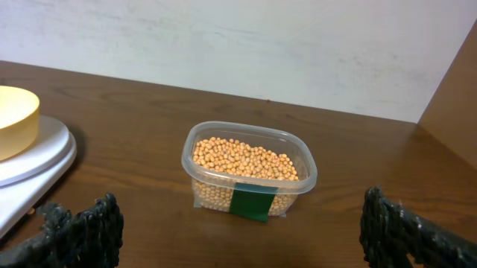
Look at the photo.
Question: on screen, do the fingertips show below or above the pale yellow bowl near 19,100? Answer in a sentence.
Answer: In the camera image, the fingertips are below the pale yellow bowl near 19,100.

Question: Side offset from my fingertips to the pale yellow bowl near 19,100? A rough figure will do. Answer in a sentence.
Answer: Measured sideways from the fingers, the position of the pale yellow bowl near 19,100 is 27 cm to the left.

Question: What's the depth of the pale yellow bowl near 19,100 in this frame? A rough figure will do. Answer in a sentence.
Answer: Seen from the camera, the pale yellow bowl near 19,100 lies at a depth of 30 cm.

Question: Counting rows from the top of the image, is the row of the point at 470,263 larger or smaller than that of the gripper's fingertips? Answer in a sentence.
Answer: The row number is larger for the point at 470,263.

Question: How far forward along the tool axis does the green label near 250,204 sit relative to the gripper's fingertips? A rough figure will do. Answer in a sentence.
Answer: For the fingertips to be even with the green label near 250,204, the arm must advance 15 cm.

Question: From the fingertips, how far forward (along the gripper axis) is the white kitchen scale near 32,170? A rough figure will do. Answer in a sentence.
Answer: Projected onto the approach axis, the distance from the fingertips to the white kitchen scale near 32,170 comes to 15 cm.

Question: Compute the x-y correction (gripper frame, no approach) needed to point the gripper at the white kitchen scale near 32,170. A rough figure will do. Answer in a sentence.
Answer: To center the white kitchen scale near 32,170 on the tool axis, the gripper moves 23 cm to the left and 8 cm down.

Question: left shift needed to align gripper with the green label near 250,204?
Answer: No

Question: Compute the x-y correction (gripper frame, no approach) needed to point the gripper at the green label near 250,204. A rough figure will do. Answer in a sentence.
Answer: In the end effector's frame, pointing the fingers straight at the green label near 250,204 calls for a shift of 2 cm to the right and 12 cm down.

